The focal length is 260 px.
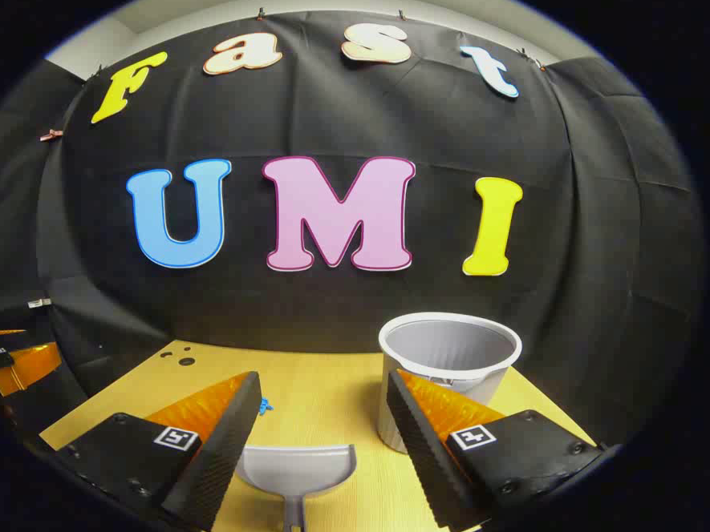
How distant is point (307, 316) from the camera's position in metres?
0.679

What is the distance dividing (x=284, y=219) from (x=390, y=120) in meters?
0.400

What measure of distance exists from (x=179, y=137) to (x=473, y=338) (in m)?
0.898

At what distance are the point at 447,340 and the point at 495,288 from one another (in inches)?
13.30

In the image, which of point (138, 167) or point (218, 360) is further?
point (218, 360)

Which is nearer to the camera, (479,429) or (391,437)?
(479,429)

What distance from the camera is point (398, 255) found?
64.6cm

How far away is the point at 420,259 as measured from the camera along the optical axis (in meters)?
0.658

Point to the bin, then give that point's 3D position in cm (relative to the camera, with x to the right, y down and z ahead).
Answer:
(447, 353), at (19.2, 19.9, 47.0)

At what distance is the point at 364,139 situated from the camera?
560mm

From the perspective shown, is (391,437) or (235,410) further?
(391,437)

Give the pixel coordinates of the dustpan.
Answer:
[297, 471]

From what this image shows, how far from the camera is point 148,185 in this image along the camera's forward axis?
498 mm

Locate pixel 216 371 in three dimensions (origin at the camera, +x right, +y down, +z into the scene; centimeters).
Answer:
(-38.0, 34.3, 58.9)

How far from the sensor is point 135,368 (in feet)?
1.620

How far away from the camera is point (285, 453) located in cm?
32.9

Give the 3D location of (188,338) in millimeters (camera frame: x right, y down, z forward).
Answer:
(-536, 277, 683)

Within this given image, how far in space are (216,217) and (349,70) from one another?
584 mm

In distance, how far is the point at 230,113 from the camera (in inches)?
19.92
